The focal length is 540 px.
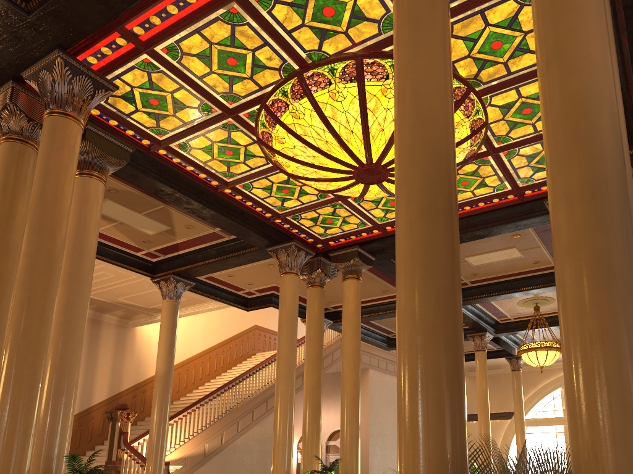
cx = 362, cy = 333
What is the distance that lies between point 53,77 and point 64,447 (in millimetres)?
3783

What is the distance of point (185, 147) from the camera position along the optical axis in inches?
287

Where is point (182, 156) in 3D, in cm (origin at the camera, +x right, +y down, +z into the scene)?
(-249, -246, 748)

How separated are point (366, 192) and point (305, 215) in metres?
2.09

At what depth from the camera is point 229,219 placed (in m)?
8.80

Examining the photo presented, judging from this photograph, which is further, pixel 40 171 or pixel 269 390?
pixel 269 390

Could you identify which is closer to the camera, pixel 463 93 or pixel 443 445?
pixel 443 445

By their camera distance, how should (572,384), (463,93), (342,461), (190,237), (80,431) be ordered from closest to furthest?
1. (572,384)
2. (463,93)
3. (342,461)
4. (190,237)
5. (80,431)

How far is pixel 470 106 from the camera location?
246 inches

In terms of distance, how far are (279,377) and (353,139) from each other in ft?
14.5

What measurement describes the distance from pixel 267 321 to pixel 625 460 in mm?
20409

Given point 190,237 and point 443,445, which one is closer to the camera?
point 443,445

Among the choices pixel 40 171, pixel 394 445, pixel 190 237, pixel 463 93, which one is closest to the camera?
pixel 40 171

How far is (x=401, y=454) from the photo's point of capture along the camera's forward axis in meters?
2.61

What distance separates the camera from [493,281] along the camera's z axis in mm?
12664

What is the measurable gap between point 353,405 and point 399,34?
6931 millimetres

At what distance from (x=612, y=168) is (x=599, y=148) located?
11cm

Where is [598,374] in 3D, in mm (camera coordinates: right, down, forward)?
(984, 174, 2204)

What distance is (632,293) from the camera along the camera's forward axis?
2270 millimetres

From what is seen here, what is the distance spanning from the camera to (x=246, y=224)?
29.9ft

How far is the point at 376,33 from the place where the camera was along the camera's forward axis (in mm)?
5414

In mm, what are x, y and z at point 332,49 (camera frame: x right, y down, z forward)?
(-319, -2964, 5609)

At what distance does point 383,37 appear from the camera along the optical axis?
5.46 meters
